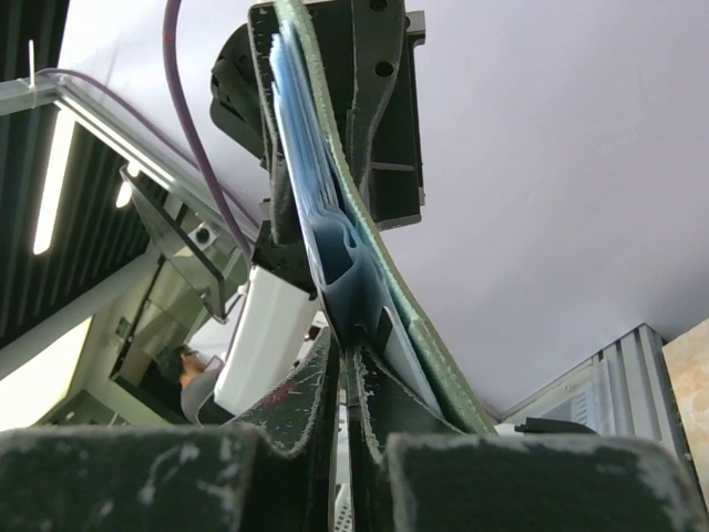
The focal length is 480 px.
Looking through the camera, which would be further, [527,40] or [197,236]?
[197,236]

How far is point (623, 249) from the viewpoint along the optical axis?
23.60 inches

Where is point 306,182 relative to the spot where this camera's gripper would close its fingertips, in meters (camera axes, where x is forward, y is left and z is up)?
(-0.030, 0.009, 0.042)

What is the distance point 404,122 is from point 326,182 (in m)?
0.11

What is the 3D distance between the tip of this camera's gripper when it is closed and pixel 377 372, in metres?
0.05

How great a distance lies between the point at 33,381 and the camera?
408.6cm

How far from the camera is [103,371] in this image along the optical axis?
4.91 metres

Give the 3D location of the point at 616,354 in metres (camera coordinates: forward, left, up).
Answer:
(0.645, -0.357, -0.120)

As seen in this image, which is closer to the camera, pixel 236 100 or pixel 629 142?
pixel 236 100

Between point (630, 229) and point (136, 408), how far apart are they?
208.82 inches

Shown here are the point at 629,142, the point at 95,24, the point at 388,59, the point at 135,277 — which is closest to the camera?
the point at 388,59

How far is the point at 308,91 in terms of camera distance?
12.1cm

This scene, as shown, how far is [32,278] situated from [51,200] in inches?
31.83

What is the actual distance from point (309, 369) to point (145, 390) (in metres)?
5.46

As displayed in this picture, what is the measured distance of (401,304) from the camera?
10.8cm

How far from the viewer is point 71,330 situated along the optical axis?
410.2cm

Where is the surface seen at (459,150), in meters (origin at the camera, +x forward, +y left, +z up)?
(0.612, -0.134, 0.148)

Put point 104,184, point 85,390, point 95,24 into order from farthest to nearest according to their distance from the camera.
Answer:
point 85,390
point 104,184
point 95,24

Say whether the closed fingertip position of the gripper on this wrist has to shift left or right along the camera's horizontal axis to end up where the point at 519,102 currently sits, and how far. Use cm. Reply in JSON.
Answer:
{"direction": "right", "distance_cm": 19.6}

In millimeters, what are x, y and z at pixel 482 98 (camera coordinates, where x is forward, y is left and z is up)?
(571, -153, 201)

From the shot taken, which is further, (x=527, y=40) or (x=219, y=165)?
(x=219, y=165)

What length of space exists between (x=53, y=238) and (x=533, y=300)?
12.067ft

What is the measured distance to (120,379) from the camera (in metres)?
4.95

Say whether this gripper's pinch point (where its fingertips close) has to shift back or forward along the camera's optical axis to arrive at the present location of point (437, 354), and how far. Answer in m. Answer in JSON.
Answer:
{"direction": "back", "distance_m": 0.049}

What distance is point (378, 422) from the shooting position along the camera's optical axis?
77 millimetres

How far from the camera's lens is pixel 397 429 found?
0.07 m

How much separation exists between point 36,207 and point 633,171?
3444 millimetres
